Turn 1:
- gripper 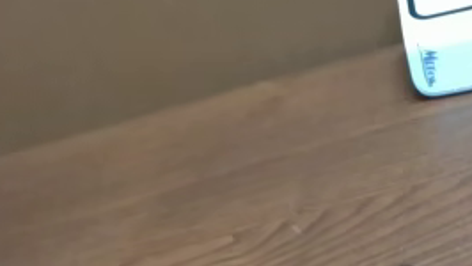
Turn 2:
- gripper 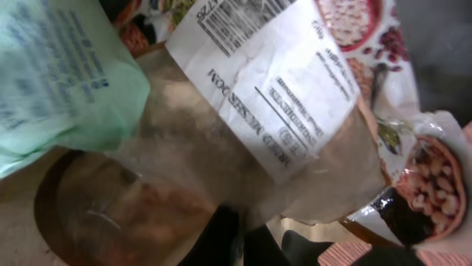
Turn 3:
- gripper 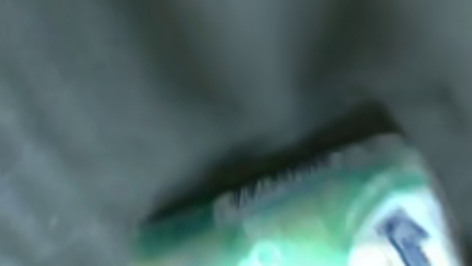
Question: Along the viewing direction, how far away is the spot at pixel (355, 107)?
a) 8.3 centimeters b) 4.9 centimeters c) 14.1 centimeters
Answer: c

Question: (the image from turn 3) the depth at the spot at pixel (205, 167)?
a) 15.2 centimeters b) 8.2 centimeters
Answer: a

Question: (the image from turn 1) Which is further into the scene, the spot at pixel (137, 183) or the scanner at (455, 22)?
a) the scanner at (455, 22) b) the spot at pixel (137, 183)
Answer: b

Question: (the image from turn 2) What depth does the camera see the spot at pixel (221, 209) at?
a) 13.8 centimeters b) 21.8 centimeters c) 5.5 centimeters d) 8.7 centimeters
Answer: d

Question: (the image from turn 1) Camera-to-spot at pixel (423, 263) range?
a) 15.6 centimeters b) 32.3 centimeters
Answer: b

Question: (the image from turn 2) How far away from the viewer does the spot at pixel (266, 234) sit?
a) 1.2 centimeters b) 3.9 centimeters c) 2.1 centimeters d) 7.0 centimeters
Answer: d

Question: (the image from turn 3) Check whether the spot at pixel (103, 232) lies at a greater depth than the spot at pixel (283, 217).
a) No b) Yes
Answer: b

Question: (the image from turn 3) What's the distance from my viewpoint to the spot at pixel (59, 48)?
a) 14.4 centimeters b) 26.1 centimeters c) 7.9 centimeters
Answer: a

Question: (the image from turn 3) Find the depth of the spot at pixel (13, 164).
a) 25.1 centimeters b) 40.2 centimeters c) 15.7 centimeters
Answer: c

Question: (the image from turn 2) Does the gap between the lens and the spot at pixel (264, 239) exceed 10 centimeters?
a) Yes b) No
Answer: b

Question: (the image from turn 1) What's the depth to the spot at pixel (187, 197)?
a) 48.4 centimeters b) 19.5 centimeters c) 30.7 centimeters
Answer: a

